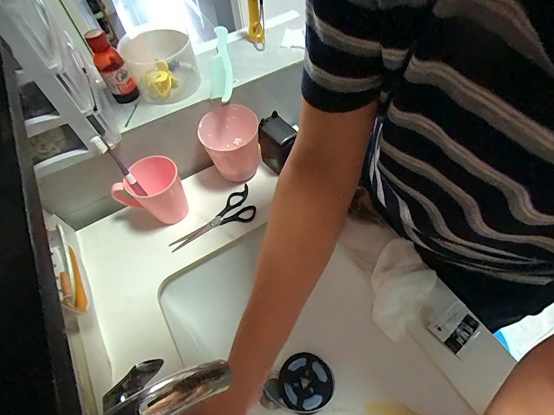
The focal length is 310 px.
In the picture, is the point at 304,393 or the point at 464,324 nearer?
the point at 464,324

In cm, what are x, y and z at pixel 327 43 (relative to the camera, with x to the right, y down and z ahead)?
(4.2, -13.5, 25.8)

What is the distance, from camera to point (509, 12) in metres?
0.184

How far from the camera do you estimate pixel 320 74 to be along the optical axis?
275 mm

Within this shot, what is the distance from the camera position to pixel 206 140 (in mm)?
597

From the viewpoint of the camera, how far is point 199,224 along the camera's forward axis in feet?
1.895

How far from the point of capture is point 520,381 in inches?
10.08

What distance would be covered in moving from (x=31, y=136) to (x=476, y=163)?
0.520 m

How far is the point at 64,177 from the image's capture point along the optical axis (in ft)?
1.615

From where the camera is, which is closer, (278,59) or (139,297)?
(139,297)

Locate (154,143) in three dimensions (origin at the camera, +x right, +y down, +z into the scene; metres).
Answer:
(-0.217, -0.113, 0.557)

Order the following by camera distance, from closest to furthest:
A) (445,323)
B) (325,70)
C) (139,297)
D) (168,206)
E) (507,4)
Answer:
(507,4) → (325,70) → (445,323) → (139,297) → (168,206)

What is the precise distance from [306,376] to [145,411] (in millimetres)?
430

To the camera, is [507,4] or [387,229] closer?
[507,4]

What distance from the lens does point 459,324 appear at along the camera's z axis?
0.457 m

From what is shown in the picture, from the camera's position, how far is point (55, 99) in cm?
41.2

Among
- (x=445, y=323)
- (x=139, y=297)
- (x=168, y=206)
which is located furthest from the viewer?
(x=168, y=206)

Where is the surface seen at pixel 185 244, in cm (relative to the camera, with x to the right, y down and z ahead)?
(-16.4, 6.6, 56.4)

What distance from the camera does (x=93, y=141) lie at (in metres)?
0.456

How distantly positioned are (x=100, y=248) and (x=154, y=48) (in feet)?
1.202

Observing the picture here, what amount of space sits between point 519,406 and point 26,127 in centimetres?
59.5

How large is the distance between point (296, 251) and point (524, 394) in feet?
0.758

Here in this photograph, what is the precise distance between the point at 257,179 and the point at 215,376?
429 millimetres
